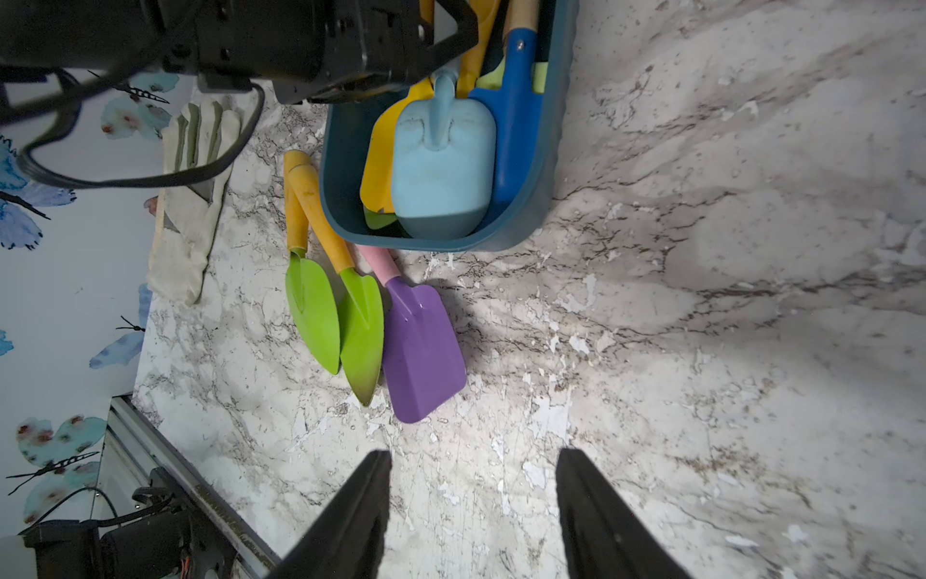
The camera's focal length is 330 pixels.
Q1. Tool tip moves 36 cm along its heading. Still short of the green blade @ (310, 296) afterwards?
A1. no

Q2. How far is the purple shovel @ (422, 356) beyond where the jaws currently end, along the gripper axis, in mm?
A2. 135 mm

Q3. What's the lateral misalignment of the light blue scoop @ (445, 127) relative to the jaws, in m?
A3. left 0.014 m

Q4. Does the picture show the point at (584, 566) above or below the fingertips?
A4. below

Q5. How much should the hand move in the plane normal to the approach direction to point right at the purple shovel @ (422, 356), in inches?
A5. left 1.3 in, down 2.6 in

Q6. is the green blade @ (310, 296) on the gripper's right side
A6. no

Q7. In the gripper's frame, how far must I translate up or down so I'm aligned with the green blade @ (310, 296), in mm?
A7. down 48 mm

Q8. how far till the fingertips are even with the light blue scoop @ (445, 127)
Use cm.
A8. 16.2 cm

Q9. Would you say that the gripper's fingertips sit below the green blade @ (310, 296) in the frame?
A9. yes

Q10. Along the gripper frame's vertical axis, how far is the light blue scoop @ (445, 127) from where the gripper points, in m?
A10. up 0.081 m

